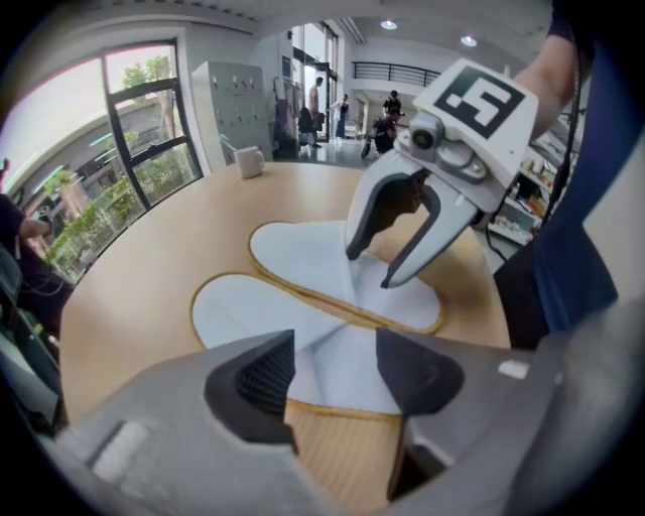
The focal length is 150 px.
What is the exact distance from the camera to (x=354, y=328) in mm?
136

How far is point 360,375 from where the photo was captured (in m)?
0.11

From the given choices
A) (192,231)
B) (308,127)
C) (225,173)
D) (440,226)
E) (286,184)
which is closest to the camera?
(440,226)

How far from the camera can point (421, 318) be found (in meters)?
0.14

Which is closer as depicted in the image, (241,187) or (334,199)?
(334,199)

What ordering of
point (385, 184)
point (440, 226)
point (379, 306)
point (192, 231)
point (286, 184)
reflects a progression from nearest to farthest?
point (440, 226) < point (385, 184) < point (379, 306) < point (192, 231) < point (286, 184)

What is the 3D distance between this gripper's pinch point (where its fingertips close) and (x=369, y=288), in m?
0.07

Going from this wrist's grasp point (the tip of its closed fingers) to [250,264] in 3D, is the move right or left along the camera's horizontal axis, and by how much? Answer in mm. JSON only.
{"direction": "left", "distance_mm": 114}

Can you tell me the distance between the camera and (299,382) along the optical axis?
10.5cm

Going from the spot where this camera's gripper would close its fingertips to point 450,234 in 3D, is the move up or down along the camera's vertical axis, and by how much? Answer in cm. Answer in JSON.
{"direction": "up", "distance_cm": 6.9}

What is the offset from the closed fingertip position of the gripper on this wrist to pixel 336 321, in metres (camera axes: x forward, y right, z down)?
(0.029, 0.000, 0.011)

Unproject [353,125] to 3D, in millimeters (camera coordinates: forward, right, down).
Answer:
(5131, 1067, -5423)

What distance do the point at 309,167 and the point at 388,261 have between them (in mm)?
475

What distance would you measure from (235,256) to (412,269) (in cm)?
22.6

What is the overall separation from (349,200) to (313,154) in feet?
11.47

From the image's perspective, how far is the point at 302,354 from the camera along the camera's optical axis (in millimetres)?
121

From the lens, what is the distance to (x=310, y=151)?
3293mm

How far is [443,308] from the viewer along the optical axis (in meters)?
0.15

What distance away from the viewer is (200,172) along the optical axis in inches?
68.65

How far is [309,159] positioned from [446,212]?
10.712 ft

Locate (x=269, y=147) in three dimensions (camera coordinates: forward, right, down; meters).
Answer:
(2.040, -0.928, -1.727)

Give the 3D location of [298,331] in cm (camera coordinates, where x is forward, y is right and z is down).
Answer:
(13.3, -2.7, 7.2)

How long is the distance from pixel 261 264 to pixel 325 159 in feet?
10.52

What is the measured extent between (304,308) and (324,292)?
2.7 centimetres

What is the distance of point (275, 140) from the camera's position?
2488mm

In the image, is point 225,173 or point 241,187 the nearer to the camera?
point 241,187

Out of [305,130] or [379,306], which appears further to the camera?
[305,130]
